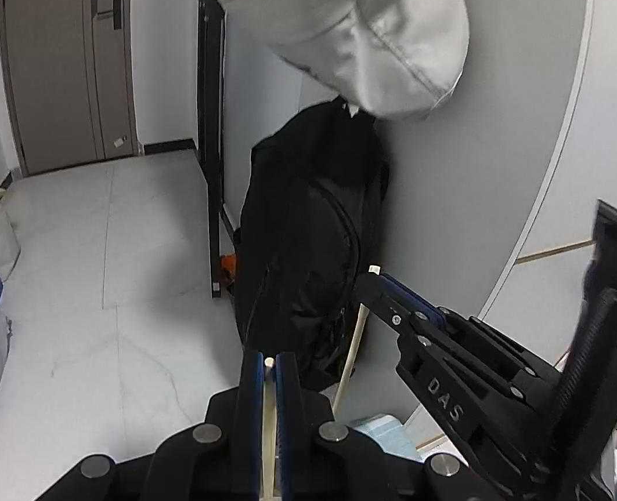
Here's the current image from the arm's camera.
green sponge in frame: No
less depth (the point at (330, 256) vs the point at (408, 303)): The point at (408, 303)
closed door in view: Yes
